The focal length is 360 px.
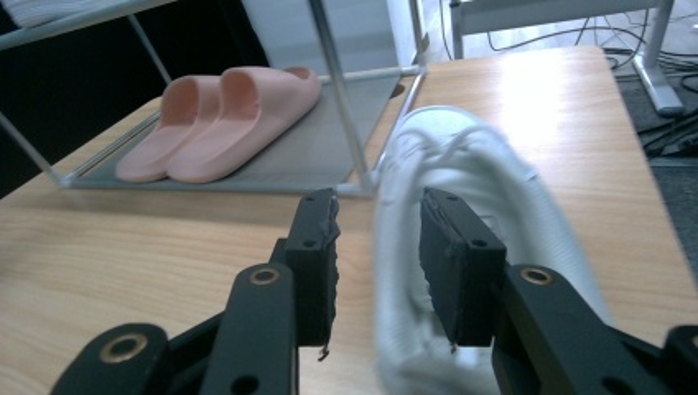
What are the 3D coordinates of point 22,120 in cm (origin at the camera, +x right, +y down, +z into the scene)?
(-96.7, -22.5, 105.5)

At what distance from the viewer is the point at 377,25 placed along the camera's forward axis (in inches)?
67.09

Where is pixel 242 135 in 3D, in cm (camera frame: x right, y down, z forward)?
(-12.0, -7.0, 40.9)

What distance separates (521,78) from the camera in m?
0.415

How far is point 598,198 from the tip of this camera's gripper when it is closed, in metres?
0.222

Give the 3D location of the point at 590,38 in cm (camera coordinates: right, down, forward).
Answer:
(118.3, -77.3, 173.4)

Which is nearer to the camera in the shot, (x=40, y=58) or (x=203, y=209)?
(x=203, y=209)

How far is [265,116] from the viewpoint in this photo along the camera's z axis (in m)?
0.427

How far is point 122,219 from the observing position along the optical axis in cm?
40.3

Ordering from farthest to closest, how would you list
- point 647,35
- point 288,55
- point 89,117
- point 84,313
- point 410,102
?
point 288,55
point 647,35
point 89,117
point 410,102
point 84,313

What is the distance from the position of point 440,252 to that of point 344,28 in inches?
73.68

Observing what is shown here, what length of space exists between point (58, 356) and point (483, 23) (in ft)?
5.916

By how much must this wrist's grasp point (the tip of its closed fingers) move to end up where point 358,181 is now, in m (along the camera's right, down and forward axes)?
(0.001, -0.021, 0.228)

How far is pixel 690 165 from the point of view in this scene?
3.336ft

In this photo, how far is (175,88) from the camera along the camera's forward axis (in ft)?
1.632

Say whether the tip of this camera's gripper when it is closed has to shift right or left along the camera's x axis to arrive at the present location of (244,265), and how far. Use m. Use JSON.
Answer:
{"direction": "left", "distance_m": 0.094}

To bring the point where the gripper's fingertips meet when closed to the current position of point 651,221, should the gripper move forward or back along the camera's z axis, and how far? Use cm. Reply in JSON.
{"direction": "forward", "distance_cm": 11.7}

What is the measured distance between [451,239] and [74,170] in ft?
2.062

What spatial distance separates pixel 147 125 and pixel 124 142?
0.051m

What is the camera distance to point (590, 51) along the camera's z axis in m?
0.420

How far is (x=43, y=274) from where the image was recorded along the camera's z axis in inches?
14.21

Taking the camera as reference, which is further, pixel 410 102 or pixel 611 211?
pixel 410 102

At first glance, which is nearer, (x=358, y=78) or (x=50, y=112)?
(x=358, y=78)

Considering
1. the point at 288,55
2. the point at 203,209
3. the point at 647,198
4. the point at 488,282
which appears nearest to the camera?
the point at 488,282

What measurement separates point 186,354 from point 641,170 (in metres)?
0.321

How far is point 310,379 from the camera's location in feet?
0.685

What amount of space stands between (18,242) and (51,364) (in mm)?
241
